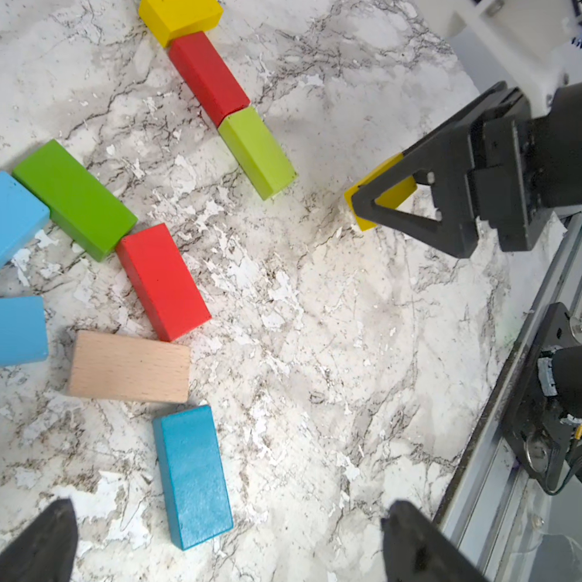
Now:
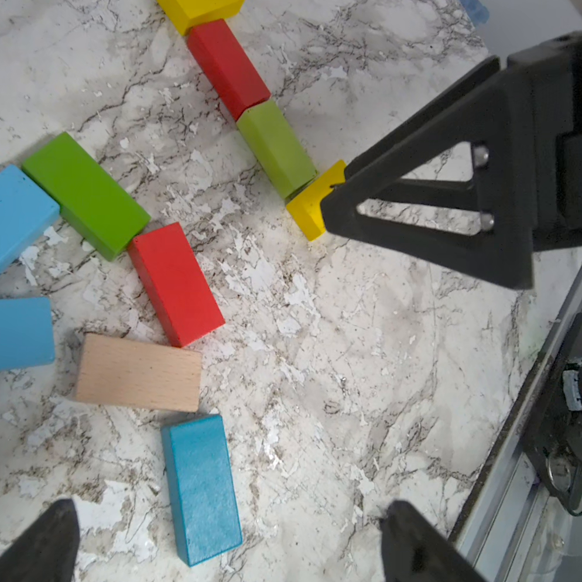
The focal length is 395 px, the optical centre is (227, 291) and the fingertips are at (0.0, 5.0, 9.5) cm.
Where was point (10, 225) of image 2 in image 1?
[2, 229]
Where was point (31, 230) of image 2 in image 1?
[23, 234]
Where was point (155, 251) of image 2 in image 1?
[142, 251]
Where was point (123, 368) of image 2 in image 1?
[114, 362]
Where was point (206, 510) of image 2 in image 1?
[198, 496]
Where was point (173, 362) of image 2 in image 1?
[162, 355]
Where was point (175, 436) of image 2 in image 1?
[166, 426]
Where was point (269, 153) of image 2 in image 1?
[249, 157]
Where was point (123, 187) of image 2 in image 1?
[111, 191]
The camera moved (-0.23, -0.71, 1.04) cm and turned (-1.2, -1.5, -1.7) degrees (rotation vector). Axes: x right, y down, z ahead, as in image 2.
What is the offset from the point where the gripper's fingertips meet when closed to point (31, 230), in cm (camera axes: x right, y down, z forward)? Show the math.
Same point in image 1: (23, 234)
Lens distortion: small, but non-square pixels can throw off triangulation
Depth by eye ≈ 18.6 cm
Right of the camera ≈ -9.2 cm
Down from the camera ≈ -2.7 cm
Offset = (right, down, depth) - fingertips = (-9.2, -2.7, 18.6) - (0.0, 5.0, 9.5) = (-9.2, -7.7, 9.1) cm
Would closing now pinch that exact spot? no
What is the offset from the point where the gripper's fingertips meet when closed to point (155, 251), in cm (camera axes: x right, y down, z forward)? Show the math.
Same point in image 1: (142, 251)
Lens distortion: small, but non-square pixels can throw off triangulation
Depth by eye ≈ 21.0 cm
Right of the camera = (x - centre x) × depth / focal length = (155 - 227) × 21.0 / 395 = -3.8 cm
Down from the camera = (y - centre y) × depth / focal length = (251 - 291) × 21.0 / 395 = -2.1 cm
Offset = (right, down, depth) - fingertips = (-3.8, -2.1, 21.0) - (0.0, 5.0, 9.5) = (-3.8, -7.1, 11.5) cm
Would closing now pinch that exact spot? no
